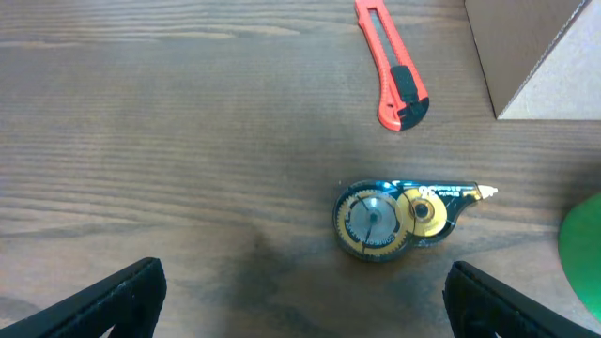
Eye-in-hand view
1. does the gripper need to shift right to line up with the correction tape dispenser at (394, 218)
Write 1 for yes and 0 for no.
1
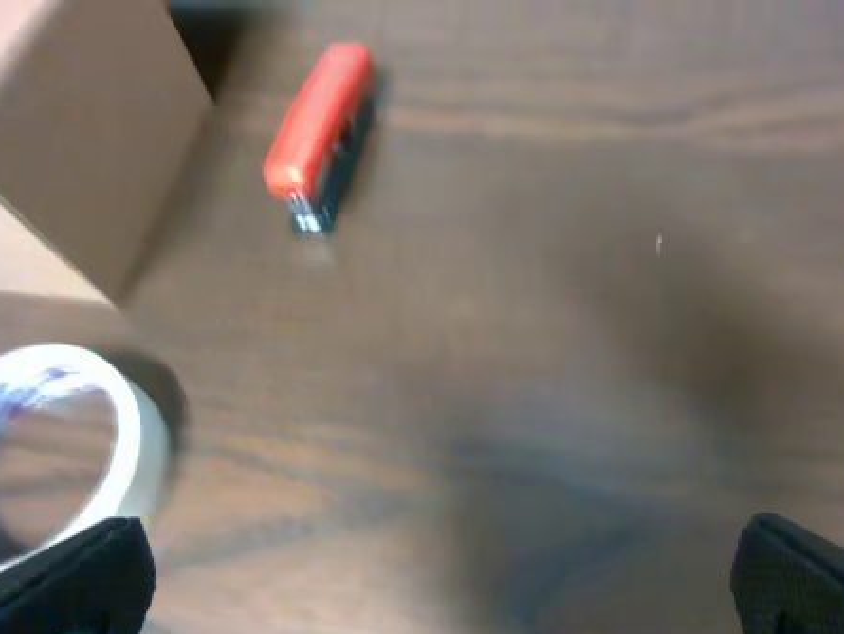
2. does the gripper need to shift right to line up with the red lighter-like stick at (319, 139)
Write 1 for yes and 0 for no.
0
